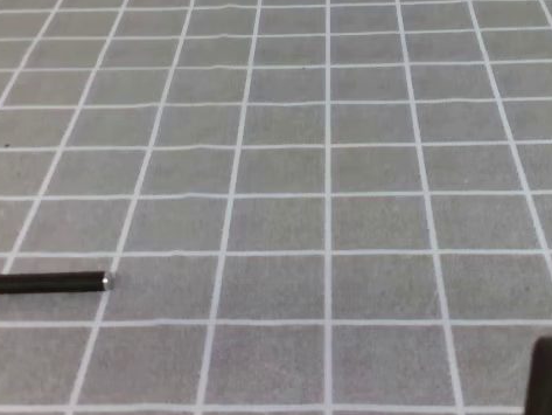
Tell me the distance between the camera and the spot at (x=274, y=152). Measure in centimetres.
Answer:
38.1 centimetres
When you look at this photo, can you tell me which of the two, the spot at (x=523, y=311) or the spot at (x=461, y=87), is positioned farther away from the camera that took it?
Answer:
The spot at (x=461, y=87)
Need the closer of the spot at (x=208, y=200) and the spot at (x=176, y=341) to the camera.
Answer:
The spot at (x=176, y=341)
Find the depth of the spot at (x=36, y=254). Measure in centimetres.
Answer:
33.4 centimetres
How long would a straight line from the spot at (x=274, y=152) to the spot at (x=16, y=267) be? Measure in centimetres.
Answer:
14.1 centimetres
